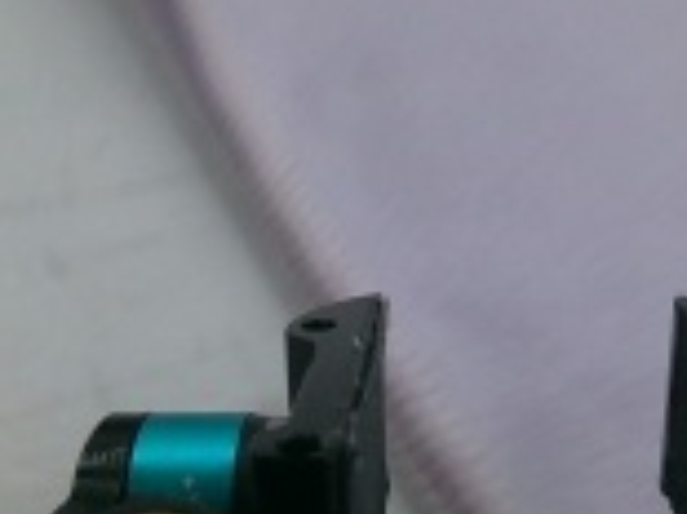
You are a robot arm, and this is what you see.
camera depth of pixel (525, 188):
17.0 cm
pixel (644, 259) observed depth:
16.4 cm
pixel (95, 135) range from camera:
15.8 cm
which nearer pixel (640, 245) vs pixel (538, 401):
pixel (538, 401)
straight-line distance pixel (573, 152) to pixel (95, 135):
8.5 cm
